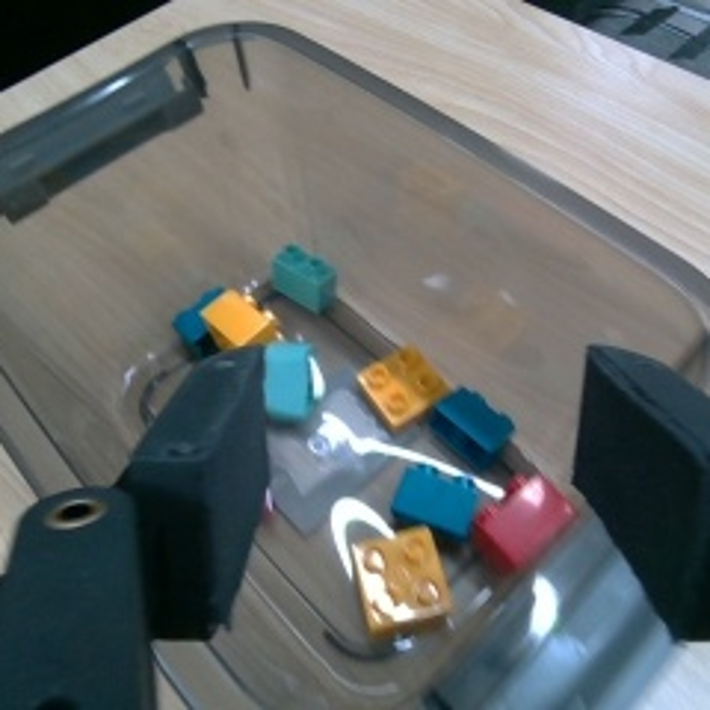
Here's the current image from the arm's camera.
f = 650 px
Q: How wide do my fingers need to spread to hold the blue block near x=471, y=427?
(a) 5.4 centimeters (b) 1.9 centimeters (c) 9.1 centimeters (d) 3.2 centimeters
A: d
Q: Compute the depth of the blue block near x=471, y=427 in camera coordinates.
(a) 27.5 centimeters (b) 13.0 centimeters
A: a
